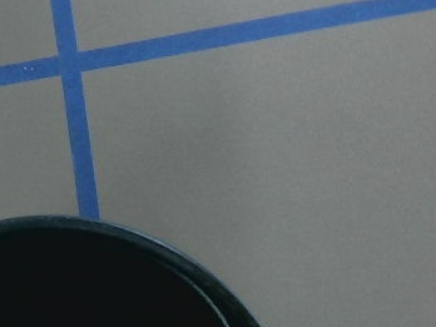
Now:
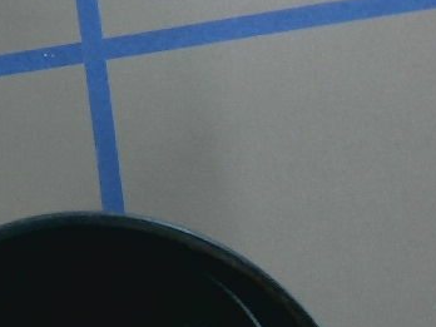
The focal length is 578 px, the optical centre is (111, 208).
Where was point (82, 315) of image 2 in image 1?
[59, 310]
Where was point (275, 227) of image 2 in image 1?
[240, 227]
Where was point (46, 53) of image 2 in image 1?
[26, 66]
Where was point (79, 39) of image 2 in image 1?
[56, 53]
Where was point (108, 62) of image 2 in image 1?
[83, 73]
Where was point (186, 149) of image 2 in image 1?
[156, 155]
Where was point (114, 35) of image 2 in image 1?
[88, 49]
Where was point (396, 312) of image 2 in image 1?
[356, 307]
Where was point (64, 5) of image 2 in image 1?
[42, 21]
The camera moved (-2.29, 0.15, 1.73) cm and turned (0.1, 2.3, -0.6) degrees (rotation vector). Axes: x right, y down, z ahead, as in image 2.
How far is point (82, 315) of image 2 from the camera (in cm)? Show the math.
Match in image 1: (59, 310)
Lens distortion: small
Corrected for the turn = (59, 310) rotated by (-0.1, -2.3, 0.6) degrees = (34, 311)
Disparity in x = 34 - 82 = -48 px
Pixels from centre = 34 - 111 = -77 px
Depth = (focal length · move right - pixels from centre · move ahead) / disparity = (578 · (-2.29) - (-77) · 1.73) / (-48) = (-1323.62 - (-133.21)) / (-48) = -1190.41 / (-48) = 24.8 cm
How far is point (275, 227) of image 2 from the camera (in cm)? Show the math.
Match in image 1: (240, 227)
Lens distortion: small
Corrected for the turn = (240, 227) rotated by (-0.1, -2.3, 0.6) degrees = (216, 229)
Disparity in x = 216 - 275 = -59 px
Pixels from centre = 216 - 111 = 105 px
Depth = (focal length · move right - pixels from centre · move ahead) / disparity = (578 · (-2.29) - 105 · 1.73) / (-59) = (-1323.62 - 181.65) / (-59) = -1505.27 / (-59) = 25.5 cm
